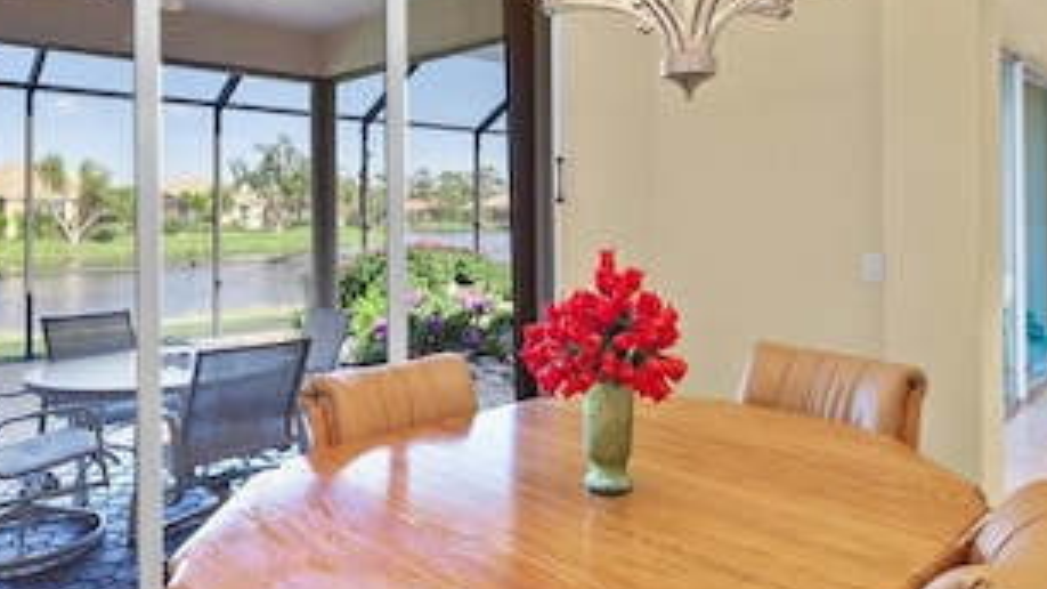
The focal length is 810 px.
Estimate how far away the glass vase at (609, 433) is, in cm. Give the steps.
Edges: (609, 383), (609, 496)
Real size ≈ 23.0 cm
Size in pixels = 496 − 383 = 113 px
Depth = focal length × real size ÷ size in pixels = 810 × 23.0 ÷ 113 = 164.9 cm
